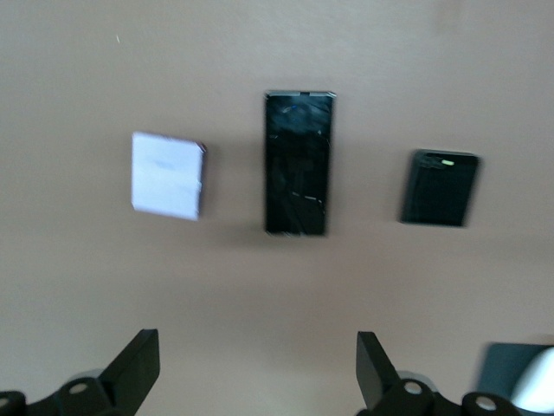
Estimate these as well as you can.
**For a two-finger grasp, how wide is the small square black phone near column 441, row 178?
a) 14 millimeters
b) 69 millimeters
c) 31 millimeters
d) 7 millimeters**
b

